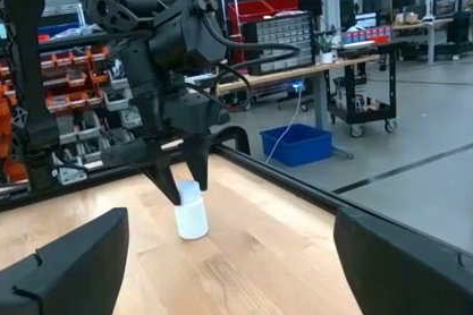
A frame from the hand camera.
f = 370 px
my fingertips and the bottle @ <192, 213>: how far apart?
14.7 inches.

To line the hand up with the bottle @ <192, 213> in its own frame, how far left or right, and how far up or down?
0.6 inches left and 7.0 inches down.

